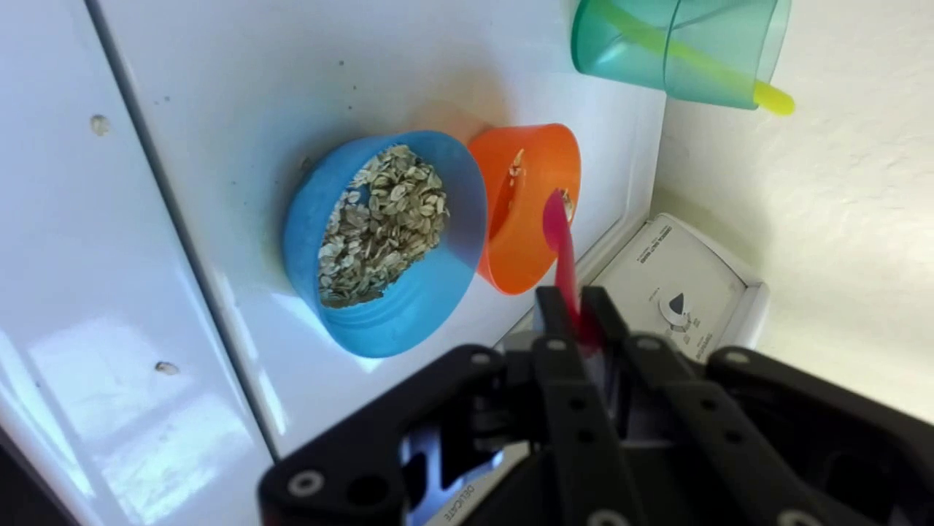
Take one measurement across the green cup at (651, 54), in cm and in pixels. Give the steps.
Physical size ≈ 15.2 cm
Endpoints: (572, 54), (778, 54)
Apparent size = 778 - 572 = 206 px
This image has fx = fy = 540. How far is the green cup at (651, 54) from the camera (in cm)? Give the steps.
Distance from the camera = focal length × physical size / apparent size = 540 × 15.2 / 206 = 39.8 cm
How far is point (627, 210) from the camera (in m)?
0.682
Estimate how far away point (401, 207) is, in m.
0.299
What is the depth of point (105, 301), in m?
0.207
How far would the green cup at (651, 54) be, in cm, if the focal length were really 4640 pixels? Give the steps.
Distance from the camera = focal length × physical size / apparent size = 4640 × 15.2 / 206 = 342.4 cm
